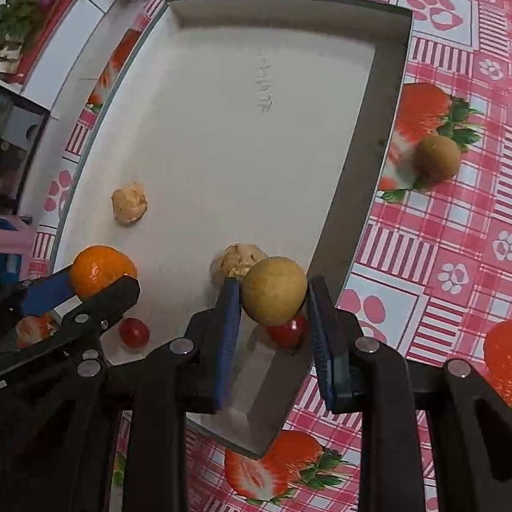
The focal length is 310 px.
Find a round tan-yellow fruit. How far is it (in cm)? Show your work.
Position in the image: (275, 284)
Opposite edges: (253, 320), (293, 261)
Size in pixels = sqrt((293 - 253)^2 + (320 - 261)^2) = 71 px
Real size ≈ 2.7 cm
Depth = focal length * real size / size in pixels = 310 * 2.7 / 71 = 11.8 cm
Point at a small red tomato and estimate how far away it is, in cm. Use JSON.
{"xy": [289, 335], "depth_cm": 16.0}
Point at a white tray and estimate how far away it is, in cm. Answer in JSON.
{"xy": [249, 114], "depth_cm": 21.1}
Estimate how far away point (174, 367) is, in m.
0.067
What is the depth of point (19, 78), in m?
0.920
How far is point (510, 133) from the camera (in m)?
0.159
